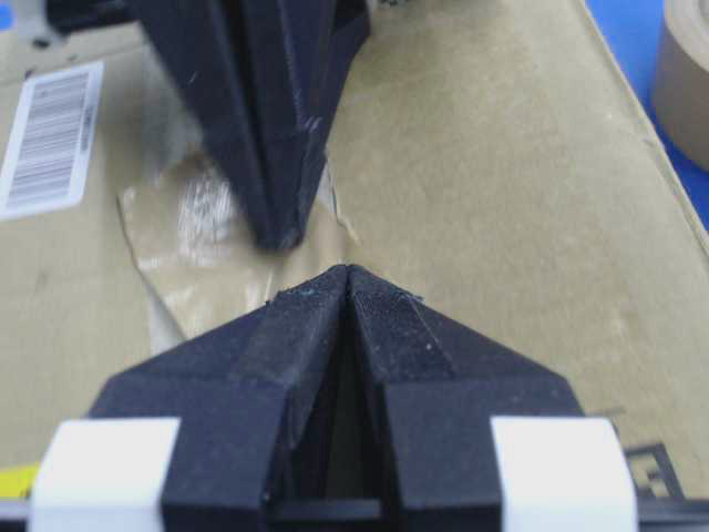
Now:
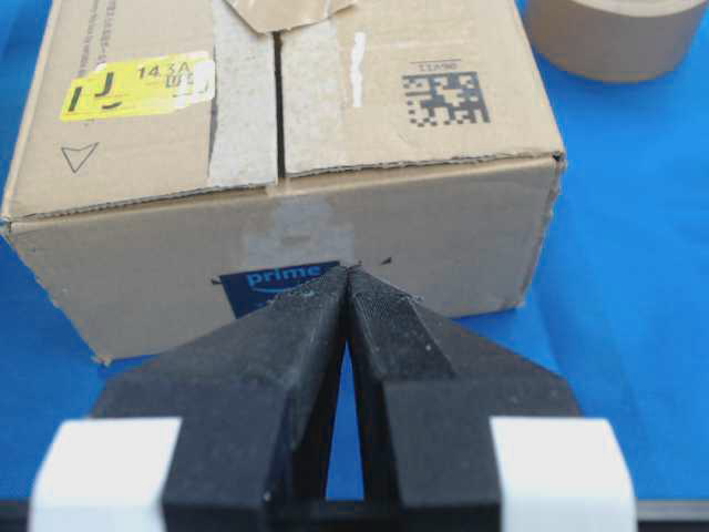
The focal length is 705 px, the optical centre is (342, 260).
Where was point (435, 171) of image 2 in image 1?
out of view
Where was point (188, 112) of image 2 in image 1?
out of view
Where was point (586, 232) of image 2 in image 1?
out of view
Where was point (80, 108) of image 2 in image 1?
out of view
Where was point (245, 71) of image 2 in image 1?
hidden
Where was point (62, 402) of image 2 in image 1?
out of view
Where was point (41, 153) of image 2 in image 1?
out of view
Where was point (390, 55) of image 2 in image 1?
hidden
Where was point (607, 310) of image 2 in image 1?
out of view
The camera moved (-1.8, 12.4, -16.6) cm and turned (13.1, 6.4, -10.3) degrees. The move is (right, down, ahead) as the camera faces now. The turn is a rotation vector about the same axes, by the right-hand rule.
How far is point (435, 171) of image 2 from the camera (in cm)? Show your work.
In image 1: out of view, so can't triangulate
Estimated depth ~ 24.9 cm
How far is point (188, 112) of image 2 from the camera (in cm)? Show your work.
In image 1: out of view, so can't triangulate
Estimated depth ~ 26.6 cm
